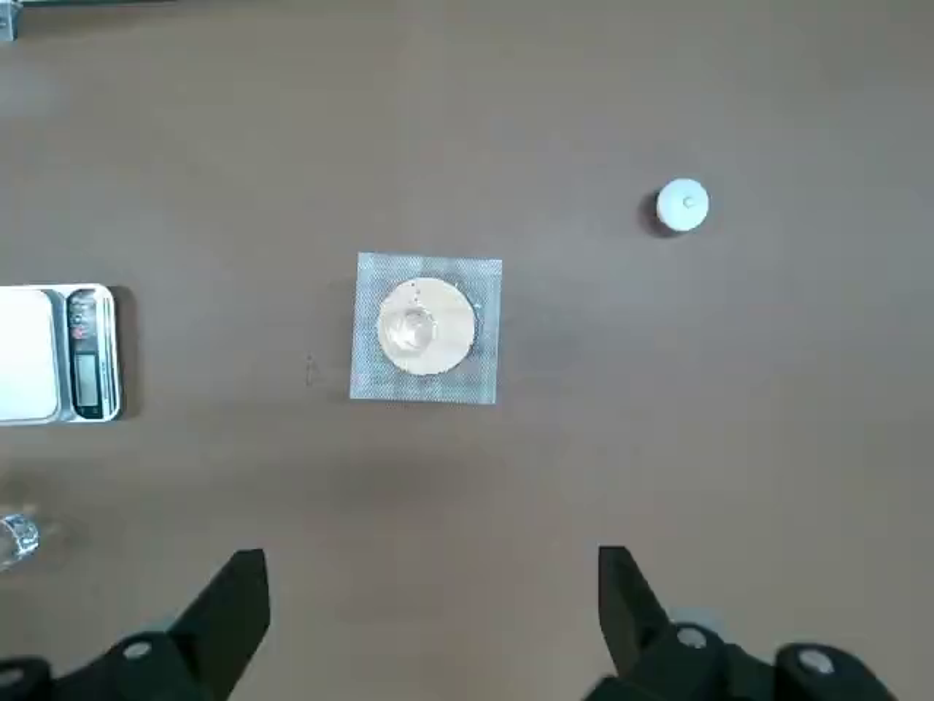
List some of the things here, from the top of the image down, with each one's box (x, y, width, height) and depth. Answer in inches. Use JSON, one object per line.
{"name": "white round cap", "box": [657, 178, 52, 54], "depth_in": 22.3}
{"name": "wire mesh square", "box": [349, 253, 153, 152], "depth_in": 19.3}
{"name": "round beige disc", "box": [378, 277, 98, 98], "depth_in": 18.8}
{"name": "white digital scale", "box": [0, 283, 121, 143], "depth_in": 23.2}

